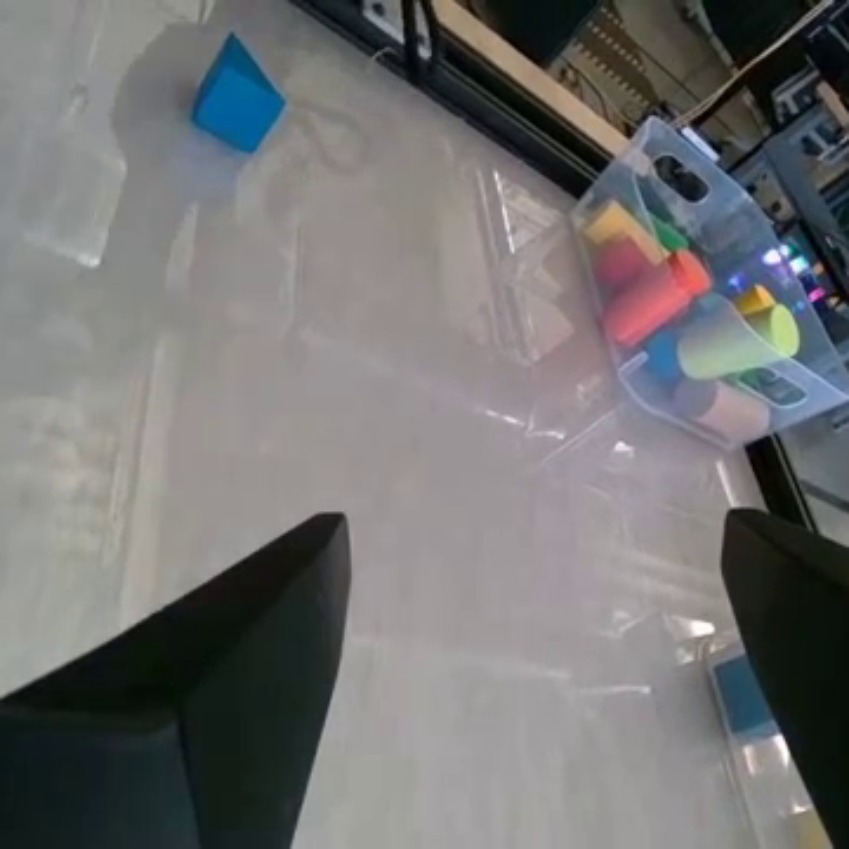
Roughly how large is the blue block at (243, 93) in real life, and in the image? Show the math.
Actual size ≈ 3.2 cm
Opposite edges: (219, 135), (258, 68)
Size in the image = √((258 - 219)² + (135 - 68)²) = 78 px
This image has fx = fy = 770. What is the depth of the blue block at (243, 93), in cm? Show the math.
Depth = focal length · actual size / size in the image = 770 · 3.2 / 78 = 31.6 cm
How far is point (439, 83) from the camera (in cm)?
48.7
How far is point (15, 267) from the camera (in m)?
0.230
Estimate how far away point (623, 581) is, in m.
0.353
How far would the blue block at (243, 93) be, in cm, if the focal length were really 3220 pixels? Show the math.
Depth = focal length · actual size / size in the image = 3220 · 3.2 / 78 = 132.1 cm
